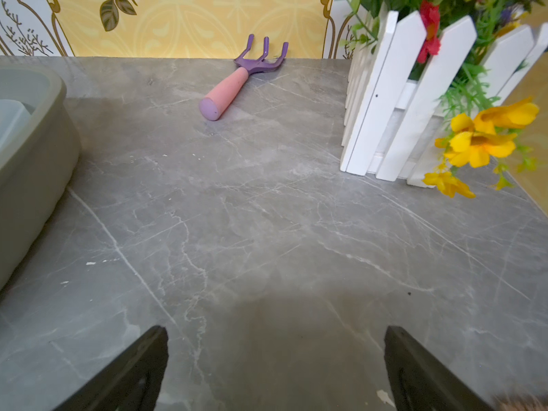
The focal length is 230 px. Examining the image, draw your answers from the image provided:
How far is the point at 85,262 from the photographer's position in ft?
0.559

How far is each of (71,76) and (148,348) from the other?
16.31 inches

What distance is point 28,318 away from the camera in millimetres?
146

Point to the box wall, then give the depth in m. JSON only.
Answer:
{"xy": [0, 199], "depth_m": 0.141}

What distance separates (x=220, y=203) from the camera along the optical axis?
0.207 metres

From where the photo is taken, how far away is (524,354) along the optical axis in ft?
0.485

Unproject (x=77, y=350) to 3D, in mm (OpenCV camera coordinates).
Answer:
(-120, 83, 139)

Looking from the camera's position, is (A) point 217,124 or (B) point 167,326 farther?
(A) point 217,124

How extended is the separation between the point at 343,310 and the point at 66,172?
0.836 ft

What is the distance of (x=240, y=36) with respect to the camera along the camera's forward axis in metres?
0.397

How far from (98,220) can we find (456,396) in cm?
23.7

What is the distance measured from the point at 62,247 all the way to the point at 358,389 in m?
0.228

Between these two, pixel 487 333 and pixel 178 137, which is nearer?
pixel 487 333

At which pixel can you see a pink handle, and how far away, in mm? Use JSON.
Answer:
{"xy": [235, 85], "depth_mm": 305}

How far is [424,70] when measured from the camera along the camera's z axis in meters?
0.160

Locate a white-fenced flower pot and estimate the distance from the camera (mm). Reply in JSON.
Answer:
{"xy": [399, 107], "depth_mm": 181}

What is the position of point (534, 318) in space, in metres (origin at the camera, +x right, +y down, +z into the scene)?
(0.181, 0.073, 0.162)

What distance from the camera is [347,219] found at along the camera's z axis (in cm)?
20.4

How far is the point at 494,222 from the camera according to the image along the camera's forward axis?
0.689 feet

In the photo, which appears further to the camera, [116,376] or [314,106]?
[314,106]
